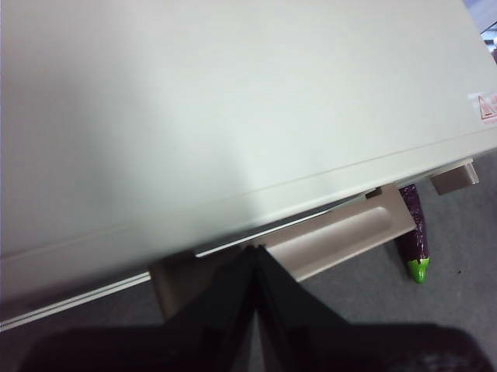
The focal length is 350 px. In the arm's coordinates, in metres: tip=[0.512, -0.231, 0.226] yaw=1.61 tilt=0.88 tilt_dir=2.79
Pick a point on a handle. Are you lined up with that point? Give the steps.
Handle: pixel (342, 236)
Spot straight below the gripper: (153, 318)
Gap right in the picture ≈ 0.049 m
Gap up in the picture ≈ 0.022 m
Picture right, in the arm's axes = (cos(yaw), sin(yaw)) = (cos(1.61), sin(1.61)) = (-0.039, 0.999)
Picture up, in the arm's axes = (-sin(yaw), cos(yaw)) = (-0.999, -0.039)
Move = gap right * picture right + gap up * picture up = 0.049 * (-0.039, 0.999) + 0.022 * (-0.999, -0.039) = (-0.024, 0.048) m
New position = tip + move = (0.512, -0.231) + (-0.024, 0.048) = (0.488, -0.183) m
Distance to move = sqrt((-0.024)^2 + 0.048^2) = 0.054 m
Lined up (within 0.02 m)? 0.054 >= 0.02, so no
